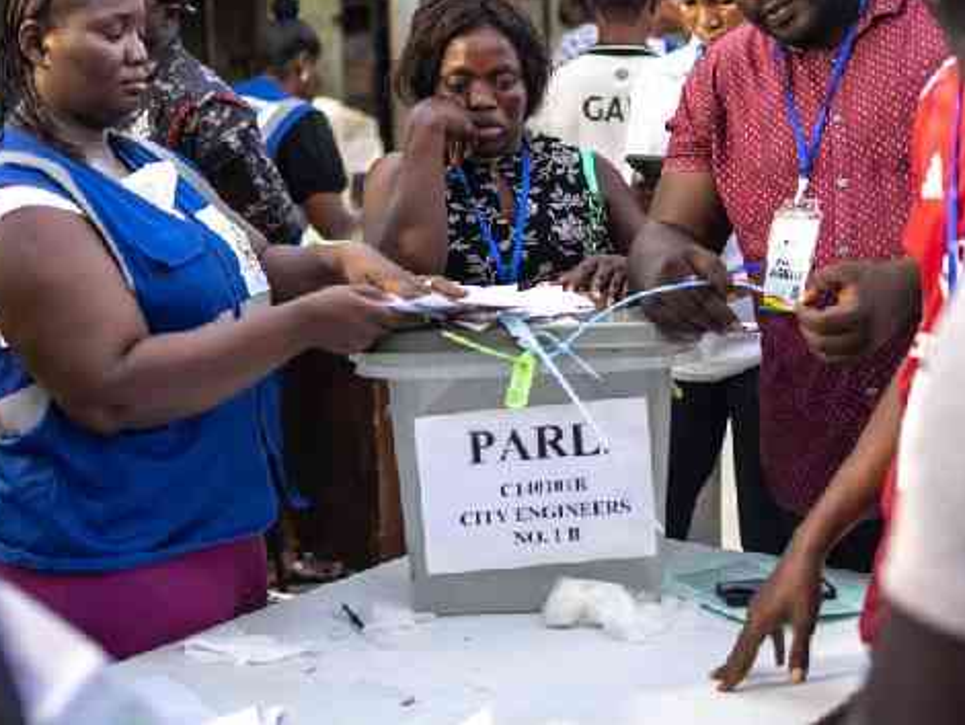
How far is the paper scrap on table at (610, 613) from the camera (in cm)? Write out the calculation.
Endpoints: (546, 597), (677, 619)
Physical size ≈ 17.8 cm
Size in pixels = √((677 - 546)² + (619 - 597)²) = 133 px
Focal length ≈ 1620 px
Depth = focal length × physical size / size in pixels = 1620 × 17.8 / 133 = 216.8 cm
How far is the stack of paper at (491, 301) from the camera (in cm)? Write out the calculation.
Endpoints: (387, 301), (593, 301)
Physical size ≈ 28.1 cm
Size in pixels = 593 - 387 = 206 px
Depth = focal length × physical size / size in pixels = 1620 × 28.1 / 206 = 221.0 cm
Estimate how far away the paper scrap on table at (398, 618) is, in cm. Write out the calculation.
Endpoints: (362, 617), (436, 618)
Physical size ≈ 10.2 cm
Size in pixels = √((436 - 362)² + (618 - 617)²) = 74 px
Depth = focal length × physical size / size in pixels = 1620 × 10.2 / 74 = 223.3 cm
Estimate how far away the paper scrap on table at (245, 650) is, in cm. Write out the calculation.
Endpoints: (183, 643), (306, 654)
Physical size ≈ 16.4 cm
Size in pixels = √((306 - 183)² + (654 - 643)²) = 123 px
Depth = focal length × physical size / size in pixels = 1620 × 16.4 / 123 = 216.0 cm
